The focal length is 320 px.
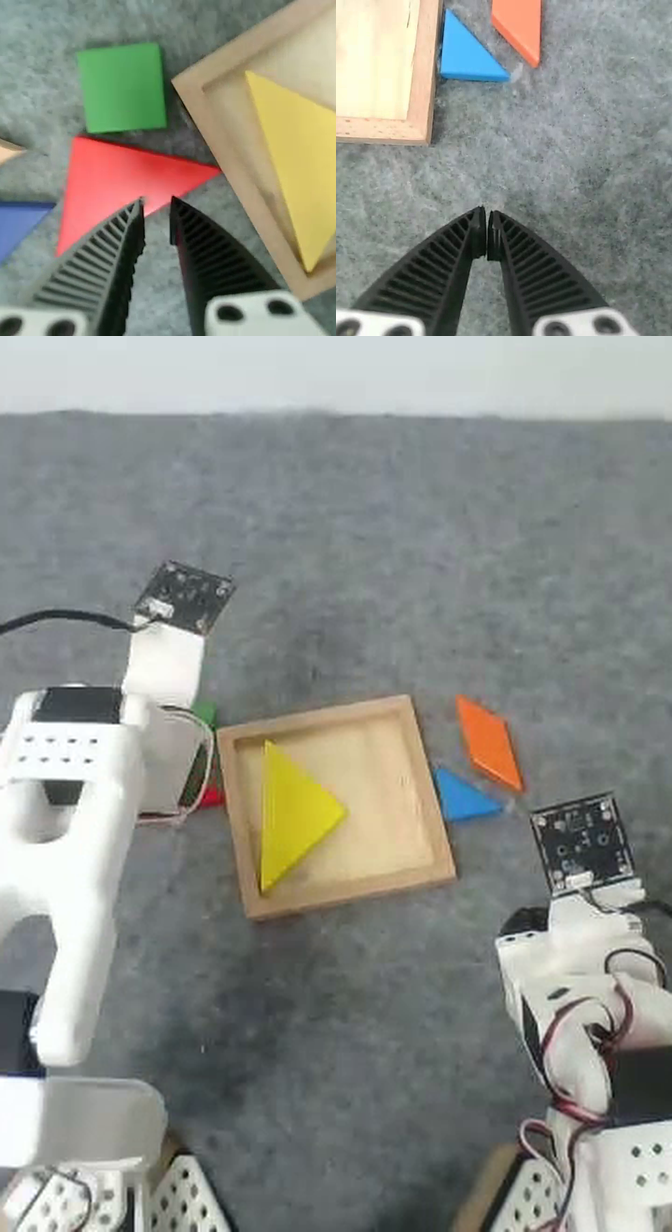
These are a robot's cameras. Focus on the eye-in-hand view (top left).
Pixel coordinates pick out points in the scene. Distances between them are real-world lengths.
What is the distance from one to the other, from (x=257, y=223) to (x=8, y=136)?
0.127 m

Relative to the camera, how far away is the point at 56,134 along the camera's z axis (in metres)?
0.155

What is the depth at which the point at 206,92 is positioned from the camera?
0.472 feet

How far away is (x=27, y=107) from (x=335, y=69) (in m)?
0.144

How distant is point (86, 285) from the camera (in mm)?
86

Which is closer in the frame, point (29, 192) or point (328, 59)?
point (328, 59)

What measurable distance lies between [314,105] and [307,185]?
0.035 m

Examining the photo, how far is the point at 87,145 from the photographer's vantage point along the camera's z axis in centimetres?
14.5

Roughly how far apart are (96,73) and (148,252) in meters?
0.090

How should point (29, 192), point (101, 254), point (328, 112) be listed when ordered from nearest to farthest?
point (101, 254), point (328, 112), point (29, 192)

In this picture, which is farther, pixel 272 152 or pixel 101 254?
pixel 272 152

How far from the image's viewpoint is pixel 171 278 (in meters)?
0.163

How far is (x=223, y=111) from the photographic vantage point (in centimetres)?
14.5

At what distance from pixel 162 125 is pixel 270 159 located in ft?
0.172

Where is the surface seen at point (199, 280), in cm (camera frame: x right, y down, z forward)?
(0.9, 3.1, 8.8)

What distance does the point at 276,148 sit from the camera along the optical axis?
0.138 m

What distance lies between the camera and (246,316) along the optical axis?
69 mm

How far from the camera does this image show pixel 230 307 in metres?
0.073

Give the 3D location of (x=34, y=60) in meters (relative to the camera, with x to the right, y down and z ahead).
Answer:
(-0.063, -0.050, 0.151)

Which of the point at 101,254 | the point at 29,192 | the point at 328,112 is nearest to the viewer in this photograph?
the point at 101,254

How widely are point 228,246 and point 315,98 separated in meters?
0.083

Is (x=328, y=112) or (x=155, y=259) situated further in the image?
(x=155, y=259)

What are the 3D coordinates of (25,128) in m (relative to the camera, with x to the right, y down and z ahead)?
(-0.069, -0.019, 0.156)
